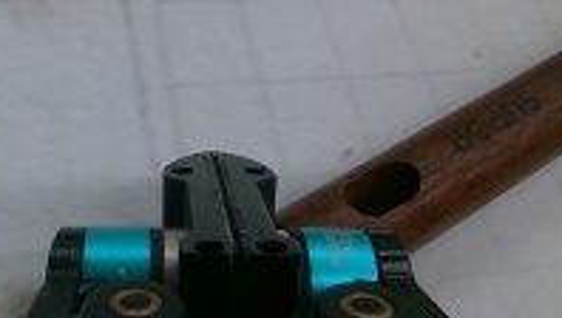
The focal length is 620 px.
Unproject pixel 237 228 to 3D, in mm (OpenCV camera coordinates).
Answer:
(-6, 9, 82)

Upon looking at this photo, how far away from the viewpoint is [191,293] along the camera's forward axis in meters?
0.076

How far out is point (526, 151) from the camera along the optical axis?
0.421ft

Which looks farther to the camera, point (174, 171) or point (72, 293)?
point (174, 171)

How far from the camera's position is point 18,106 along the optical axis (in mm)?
115

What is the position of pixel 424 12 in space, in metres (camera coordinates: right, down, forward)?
(0.033, -0.035, 0.161)

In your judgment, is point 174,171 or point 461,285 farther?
point 461,285

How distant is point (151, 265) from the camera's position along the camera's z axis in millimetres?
77

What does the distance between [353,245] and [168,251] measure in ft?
0.078

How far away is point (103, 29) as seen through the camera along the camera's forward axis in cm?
13.1

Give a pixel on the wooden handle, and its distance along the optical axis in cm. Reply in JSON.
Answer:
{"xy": [549, 109], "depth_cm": 13.2}

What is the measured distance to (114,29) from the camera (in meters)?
0.132

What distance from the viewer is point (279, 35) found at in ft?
0.472

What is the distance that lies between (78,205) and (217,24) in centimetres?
5.6

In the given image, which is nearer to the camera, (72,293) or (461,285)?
(72,293)

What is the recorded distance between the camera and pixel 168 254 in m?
0.078
